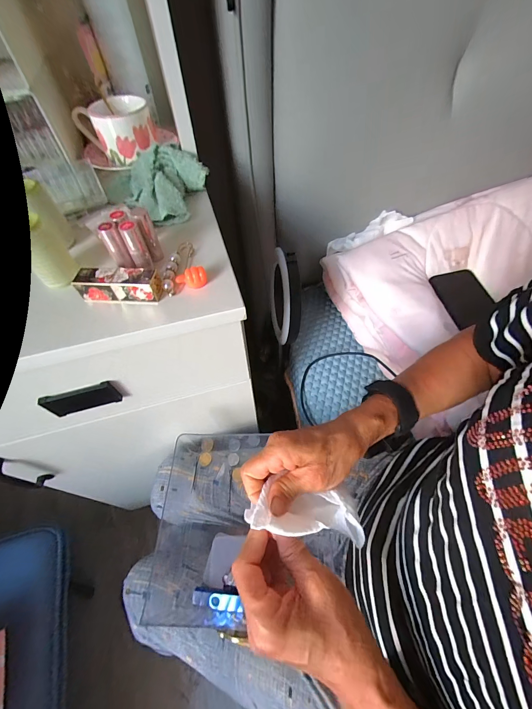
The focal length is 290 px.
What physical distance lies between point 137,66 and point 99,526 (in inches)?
41.28

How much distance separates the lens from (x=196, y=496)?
441 millimetres

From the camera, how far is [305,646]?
0.192 metres

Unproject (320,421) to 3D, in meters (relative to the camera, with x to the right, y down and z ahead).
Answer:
(0.105, 0.128, 0.563)

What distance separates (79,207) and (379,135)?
46.1 cm

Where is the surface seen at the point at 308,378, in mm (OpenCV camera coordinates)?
(87, 49, 603)

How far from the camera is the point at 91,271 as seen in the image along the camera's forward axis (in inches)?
10.94

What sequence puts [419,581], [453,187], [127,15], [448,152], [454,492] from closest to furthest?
[454,492], [419,581], [127,15], [448,152], [453,187]

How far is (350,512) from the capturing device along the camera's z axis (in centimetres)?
24.9

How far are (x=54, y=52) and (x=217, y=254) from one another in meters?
0.410

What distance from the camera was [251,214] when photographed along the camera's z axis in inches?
22.06

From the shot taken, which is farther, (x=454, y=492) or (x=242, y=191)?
(x=242, y=191)

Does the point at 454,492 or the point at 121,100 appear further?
the point at 121,100

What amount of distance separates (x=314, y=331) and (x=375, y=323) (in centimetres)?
15.7

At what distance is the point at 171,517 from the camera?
463 mm

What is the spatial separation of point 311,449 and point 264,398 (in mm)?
606

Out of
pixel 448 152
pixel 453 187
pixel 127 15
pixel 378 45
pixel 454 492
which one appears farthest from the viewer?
pixel 453 187

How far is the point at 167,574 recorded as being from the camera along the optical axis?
1.296 feet

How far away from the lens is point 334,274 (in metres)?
0.592

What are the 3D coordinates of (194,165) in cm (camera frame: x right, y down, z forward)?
(-9.2, -24.5, 38.2)

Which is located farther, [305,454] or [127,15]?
[127,15]

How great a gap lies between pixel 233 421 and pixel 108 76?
547 millimetres

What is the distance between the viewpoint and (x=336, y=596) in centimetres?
20.8
